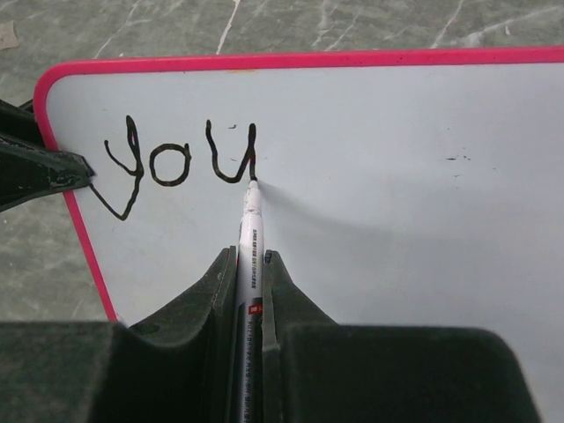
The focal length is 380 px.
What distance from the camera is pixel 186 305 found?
8.8 centimetres

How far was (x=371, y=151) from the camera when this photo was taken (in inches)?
7.21

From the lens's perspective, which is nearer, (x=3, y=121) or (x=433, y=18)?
(x=3, y=121)

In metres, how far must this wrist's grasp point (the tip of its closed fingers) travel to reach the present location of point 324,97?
0.078

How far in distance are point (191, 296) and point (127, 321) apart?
171 mm

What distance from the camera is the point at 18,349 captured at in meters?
0.033

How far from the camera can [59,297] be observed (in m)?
0.360

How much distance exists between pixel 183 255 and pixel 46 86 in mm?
107

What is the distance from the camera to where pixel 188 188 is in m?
0.195

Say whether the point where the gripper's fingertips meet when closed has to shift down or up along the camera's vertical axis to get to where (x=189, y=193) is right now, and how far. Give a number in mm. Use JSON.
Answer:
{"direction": "up", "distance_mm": 27}

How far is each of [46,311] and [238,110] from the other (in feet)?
1.029

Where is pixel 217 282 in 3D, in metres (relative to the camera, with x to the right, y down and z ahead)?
(-0.018, 0.020, 0.105)

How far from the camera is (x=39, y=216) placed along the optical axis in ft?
1.230

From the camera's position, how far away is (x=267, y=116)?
6.89 inches

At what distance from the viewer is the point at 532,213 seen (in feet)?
0.671

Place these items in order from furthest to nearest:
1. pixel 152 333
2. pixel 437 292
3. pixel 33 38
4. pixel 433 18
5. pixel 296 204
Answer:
pixel 33 38 > pixel 433 18 > pixel 437 292 > pixel 296 204 > pixel 152 333

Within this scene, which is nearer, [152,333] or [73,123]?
[152,333]

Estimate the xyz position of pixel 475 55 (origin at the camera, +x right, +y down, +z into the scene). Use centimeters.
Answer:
(8.4, -6.8, 16.8)

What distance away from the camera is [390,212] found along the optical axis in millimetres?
199

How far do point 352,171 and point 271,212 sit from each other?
46 mm

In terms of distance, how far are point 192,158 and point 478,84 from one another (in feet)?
0.450

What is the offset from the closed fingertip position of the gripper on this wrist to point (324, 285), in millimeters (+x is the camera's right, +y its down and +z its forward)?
(36, 24, 70)

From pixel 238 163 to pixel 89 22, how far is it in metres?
0.339

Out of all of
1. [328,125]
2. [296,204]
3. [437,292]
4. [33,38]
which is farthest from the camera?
[33,38]

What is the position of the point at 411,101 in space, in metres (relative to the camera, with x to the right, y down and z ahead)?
(0.059, -0.050, 0.175)

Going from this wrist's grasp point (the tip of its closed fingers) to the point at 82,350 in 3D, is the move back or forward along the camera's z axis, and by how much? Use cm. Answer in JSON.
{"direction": "back", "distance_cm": 11.4}

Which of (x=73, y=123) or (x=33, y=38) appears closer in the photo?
(x=73, y=123)
